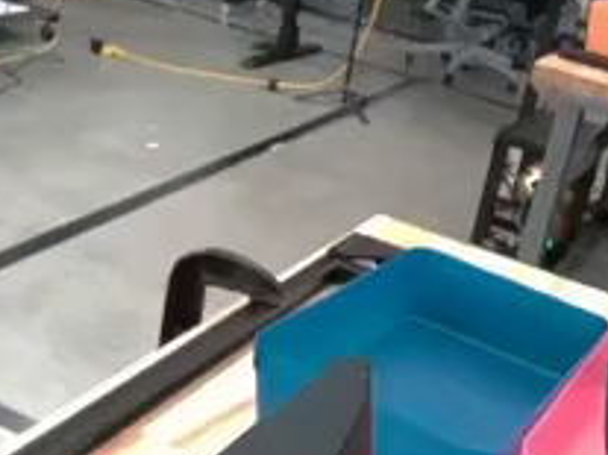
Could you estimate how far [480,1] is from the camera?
5.12 m

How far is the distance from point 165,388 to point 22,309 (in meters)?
1.81

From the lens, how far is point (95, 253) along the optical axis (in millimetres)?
2707

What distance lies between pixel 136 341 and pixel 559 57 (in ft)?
3.90

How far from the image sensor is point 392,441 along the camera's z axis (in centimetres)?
60.4

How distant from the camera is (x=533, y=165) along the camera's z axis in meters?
2.65

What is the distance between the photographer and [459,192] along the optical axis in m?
3.60

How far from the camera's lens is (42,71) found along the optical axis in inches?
161.60

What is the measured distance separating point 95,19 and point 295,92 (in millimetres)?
1283

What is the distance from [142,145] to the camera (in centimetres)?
353.6

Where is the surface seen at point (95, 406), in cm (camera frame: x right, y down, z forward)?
(-13.3, 11.7, 63.4)

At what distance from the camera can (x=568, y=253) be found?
108.02 inches

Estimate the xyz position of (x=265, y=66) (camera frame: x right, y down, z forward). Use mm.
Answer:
(-174, -793, 4731)

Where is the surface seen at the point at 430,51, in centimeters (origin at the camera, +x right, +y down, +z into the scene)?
(71.5, -98.1, 527.2)

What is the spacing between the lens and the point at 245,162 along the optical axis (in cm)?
354.3
